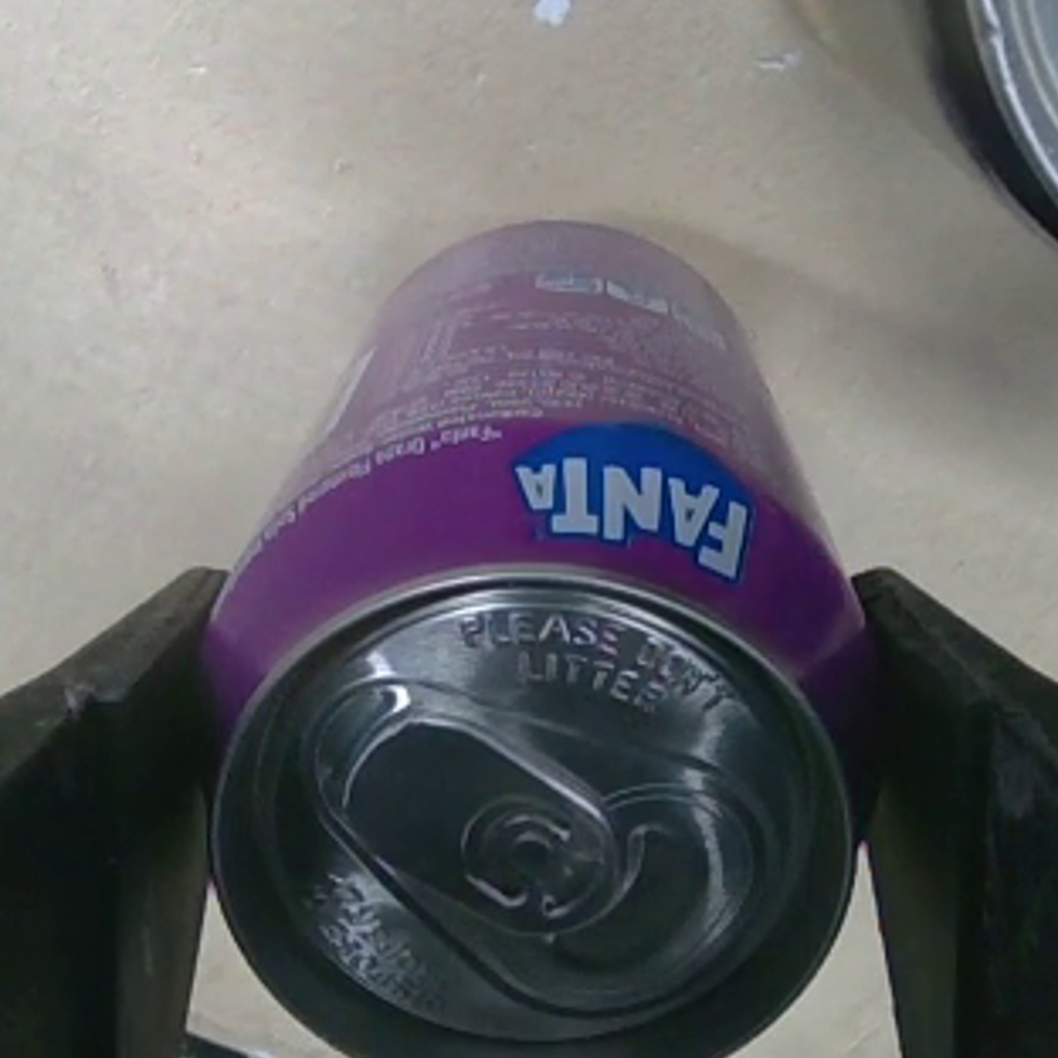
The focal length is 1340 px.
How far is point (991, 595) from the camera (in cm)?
24.5
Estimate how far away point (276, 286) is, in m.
0.228
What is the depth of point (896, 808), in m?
0.122
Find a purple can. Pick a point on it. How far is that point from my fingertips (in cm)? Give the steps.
Where the fingertips would meet: pixel (544, 600), depth ≈ 15.0 cm
Purple can: pixel (544, 652), depth ≈ 10.6 cm
Ahead = object depth - fingertip depth = 10.6 - 15.0 = -4.4 cm
Right of the fingertips ≈ 0.0 cm
Down from the fingertips ≈ 0.0 cm
Total distance = √(ahead² + right² + down²) = √((-4.4)² + 0.0² + 0.0²) = 4.4 cm
